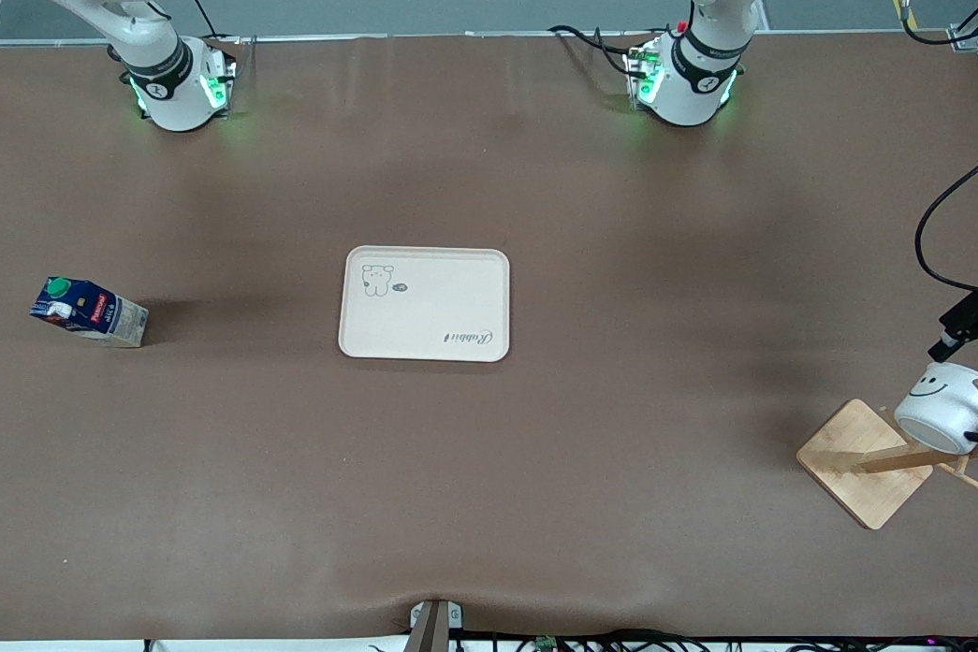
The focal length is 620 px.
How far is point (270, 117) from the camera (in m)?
1.29
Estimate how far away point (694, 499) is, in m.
1.01
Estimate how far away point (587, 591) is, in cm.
95.9
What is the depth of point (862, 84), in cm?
130.5
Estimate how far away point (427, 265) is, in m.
1.16
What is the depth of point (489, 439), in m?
1.05
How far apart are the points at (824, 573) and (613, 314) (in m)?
0.52
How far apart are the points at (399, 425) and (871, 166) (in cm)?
106.8
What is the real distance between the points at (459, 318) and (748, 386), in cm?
51.6
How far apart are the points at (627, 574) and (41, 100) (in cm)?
147.4
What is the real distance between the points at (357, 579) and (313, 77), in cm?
100.2
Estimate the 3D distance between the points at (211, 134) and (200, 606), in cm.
89.3
